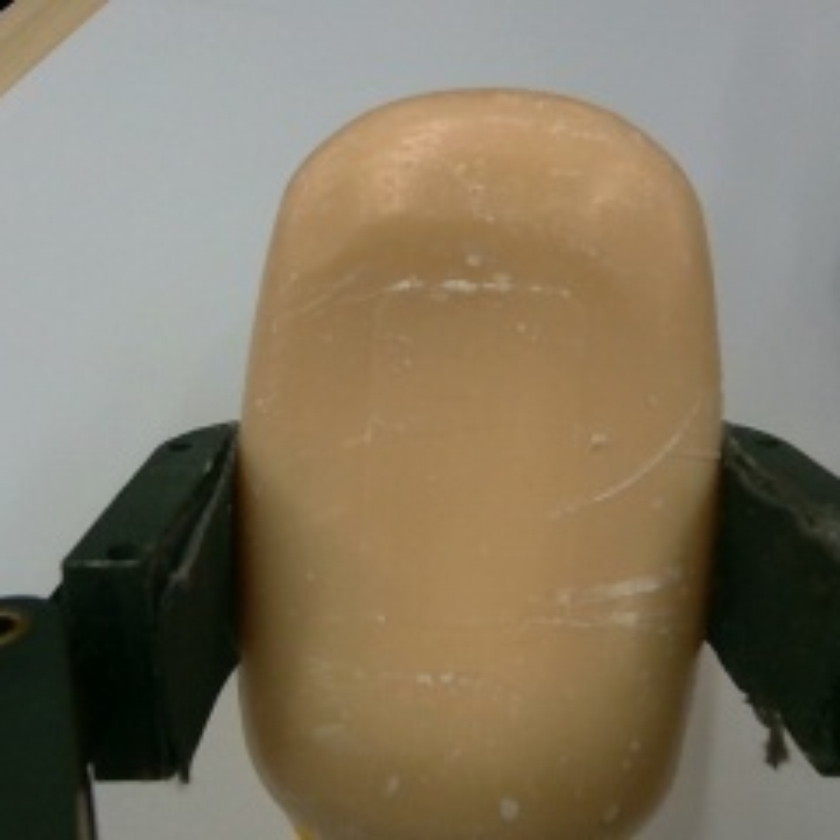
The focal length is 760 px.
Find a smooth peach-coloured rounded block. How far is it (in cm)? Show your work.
Position in the image: (481, 435)
Opposite edges: (239, 465), (715, 465)
Apparent size = 715 − 239 = 476 px
Real size ≈ 5.6 cm
Distance from the camera = focal length × real size ÷ apparent size = 760 × 5.6 ÷ 476 = 8.9 cm
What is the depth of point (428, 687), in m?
0.079
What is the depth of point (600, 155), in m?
0.086
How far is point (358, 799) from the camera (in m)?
0.079
